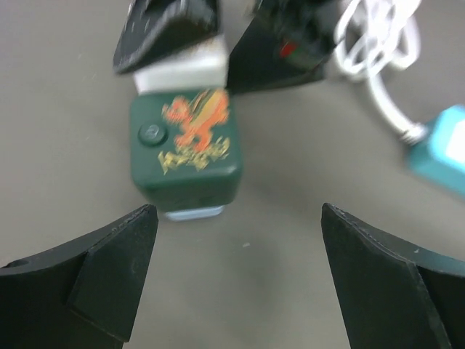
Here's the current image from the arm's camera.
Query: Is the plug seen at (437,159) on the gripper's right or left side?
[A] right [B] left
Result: [A] right
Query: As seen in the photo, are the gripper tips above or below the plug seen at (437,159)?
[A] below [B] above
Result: [A] below
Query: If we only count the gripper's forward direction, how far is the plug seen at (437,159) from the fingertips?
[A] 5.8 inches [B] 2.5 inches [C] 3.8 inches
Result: [B] 2.5 inches
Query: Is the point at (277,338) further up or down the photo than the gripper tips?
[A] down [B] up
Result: [A] down
